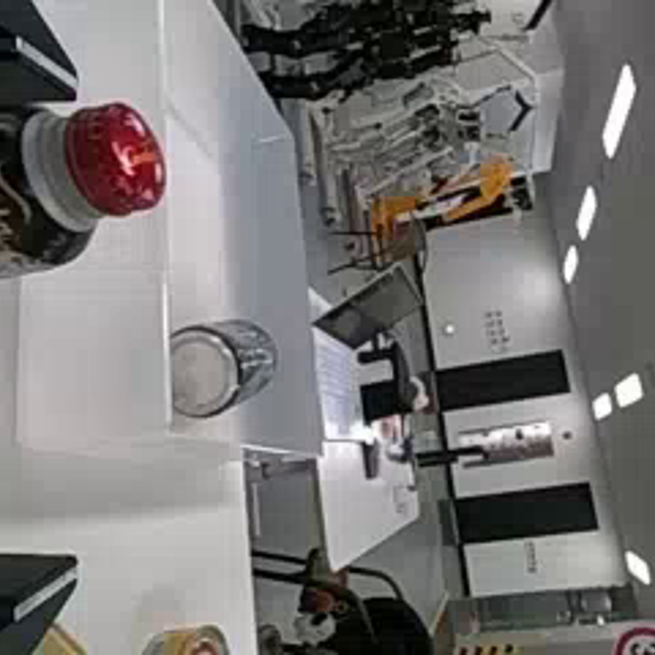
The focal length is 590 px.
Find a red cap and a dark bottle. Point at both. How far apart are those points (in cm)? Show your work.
Red cap: at (115, 167), depth ≈ 20.0 cm
Dark bottle: at (1, 181), depth ≈ 20.1 cm
Gap across the image ≈ 4.0 cm
Depth gap = 20.1 - 20.0 = 0.1 cm
Total distance = √(gap across the image² + depth gap²) = √(4.0² + 0.1²) = 4.0 cm
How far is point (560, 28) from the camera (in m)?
6.268
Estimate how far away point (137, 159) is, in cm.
20.7
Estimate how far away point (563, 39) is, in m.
6.281
